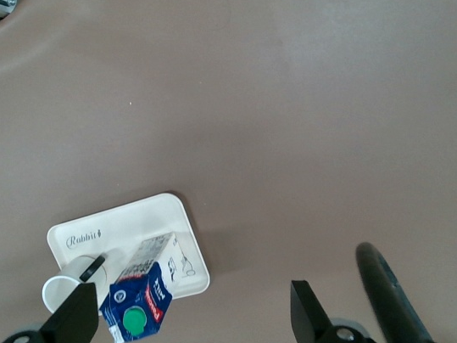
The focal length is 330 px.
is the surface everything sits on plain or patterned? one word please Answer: plain
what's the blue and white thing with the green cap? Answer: a drink carton
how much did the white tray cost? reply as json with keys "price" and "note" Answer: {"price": null, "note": "can't tell the price from the photo"}
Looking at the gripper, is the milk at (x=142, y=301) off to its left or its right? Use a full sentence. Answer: With the gripper as reference, the milk at (x=142, y=301) sits to the left.
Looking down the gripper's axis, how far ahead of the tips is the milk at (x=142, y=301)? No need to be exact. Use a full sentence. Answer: Projected onto the approach axis, the distance from the fingertips to the milk at (x=142, y=301) comes to 11 inches.
